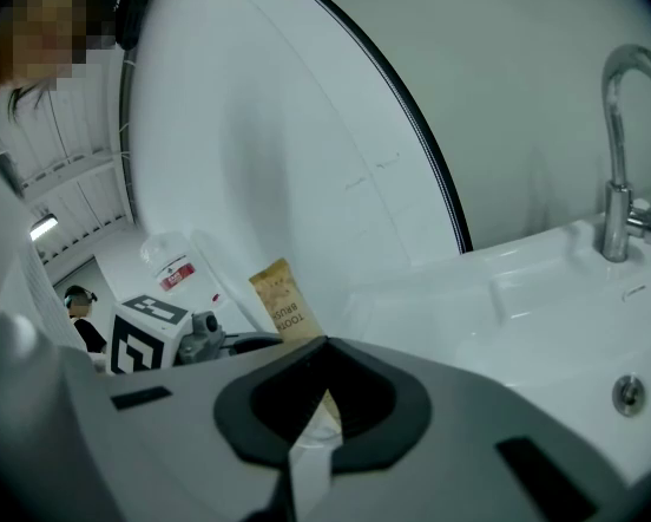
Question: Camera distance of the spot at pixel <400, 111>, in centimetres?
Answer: around 19.9 cm

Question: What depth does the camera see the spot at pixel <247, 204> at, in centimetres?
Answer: around 48.3 cm

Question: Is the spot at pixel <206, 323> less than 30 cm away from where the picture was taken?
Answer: yes

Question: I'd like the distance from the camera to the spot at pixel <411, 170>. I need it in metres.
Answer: around 0.239 m

